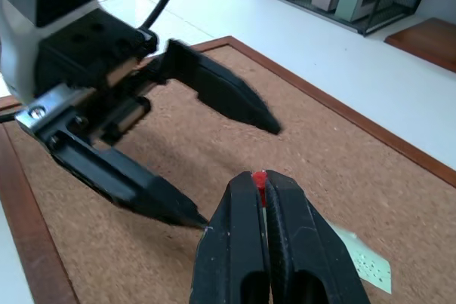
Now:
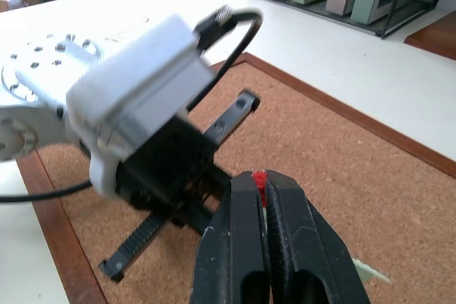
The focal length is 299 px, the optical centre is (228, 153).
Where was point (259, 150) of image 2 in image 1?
[236, 129]
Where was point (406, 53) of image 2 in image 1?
[385, 51]
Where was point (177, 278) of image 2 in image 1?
[142, 248]
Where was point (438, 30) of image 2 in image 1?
[416, 33]
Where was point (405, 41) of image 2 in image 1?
[386, 40]
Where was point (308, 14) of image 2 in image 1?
[294, 7]
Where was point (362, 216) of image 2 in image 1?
[332, 196]
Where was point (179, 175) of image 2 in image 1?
moved
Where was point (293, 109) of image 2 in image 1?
[272, 92]
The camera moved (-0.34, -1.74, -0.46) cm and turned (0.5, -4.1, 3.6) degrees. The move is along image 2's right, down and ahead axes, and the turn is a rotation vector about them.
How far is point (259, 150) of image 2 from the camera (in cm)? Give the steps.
Match in image 1: (236, 129)
Lens distortion: small
Without the rotation = (236, 129) rotated by (-0.5, 4.1, -3.6) degrees = (256, 130)
Disparity in y = 130 - 150 = -20 px
Pixels from centre = 130 - 153 = -23 px
Depth = (focal length · move down - pixels from centre · move ahead) / disparity = (299 · (-1.74) - (-23) · (-0.46)) / (-20) = (-520.26 - 10.58) / (-20) = -530.84 / (-20) = 26.5 cm
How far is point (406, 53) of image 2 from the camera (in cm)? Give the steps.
Match in image 1: (385, 51)
Lens distortion: small
Without the rotation = (385, 51) rotated by (-0.5, 4.1, -3.6) degrees = (406, 39)
Disparity in y = 39 - 53 = -14 px
Pixels from centre = 39 - 153 = -114 px
Depth = (focal length · move down - pixels from centre · move ahead) / disparity = (299 · (-1.74) - (-114) · (-0.46)) / (-14) = (-520.26 - 52.44) / (-14) = -572.7 / (-14) = 40.9 cm
